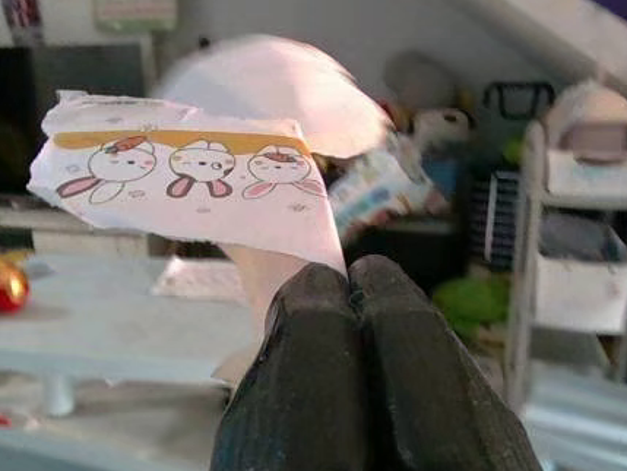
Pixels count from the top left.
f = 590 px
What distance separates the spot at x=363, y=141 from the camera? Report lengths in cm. about 16.6 centimeters
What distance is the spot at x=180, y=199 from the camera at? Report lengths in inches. about 4.8 inches
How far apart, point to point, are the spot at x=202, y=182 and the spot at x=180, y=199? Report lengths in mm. about 7 millimeters
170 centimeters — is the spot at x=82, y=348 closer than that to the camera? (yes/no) yes
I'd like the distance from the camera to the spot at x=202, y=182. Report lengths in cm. about 12.6 centimeters
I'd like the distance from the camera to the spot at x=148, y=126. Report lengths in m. about 0.138 meters
